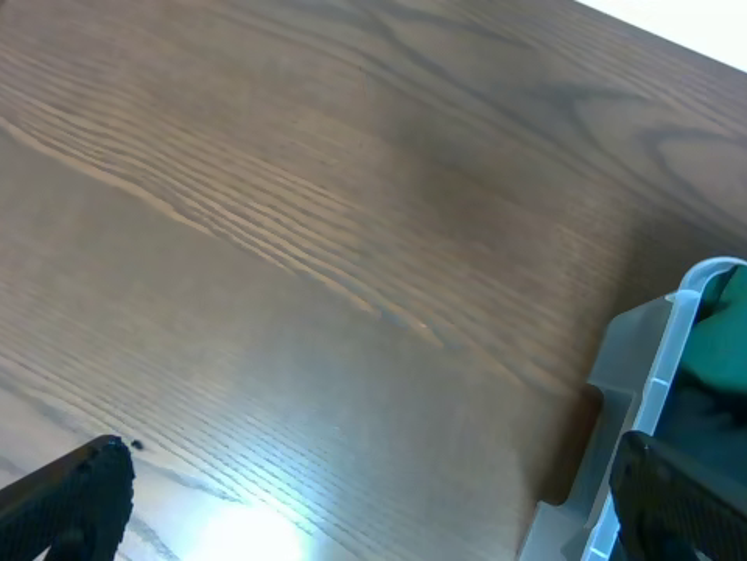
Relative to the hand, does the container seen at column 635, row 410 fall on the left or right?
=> Right.
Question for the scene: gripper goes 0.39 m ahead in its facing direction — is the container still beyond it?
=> No.
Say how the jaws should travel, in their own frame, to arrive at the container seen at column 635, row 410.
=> Right 0.160 m, down 0.123 m, forward 0.158 m.
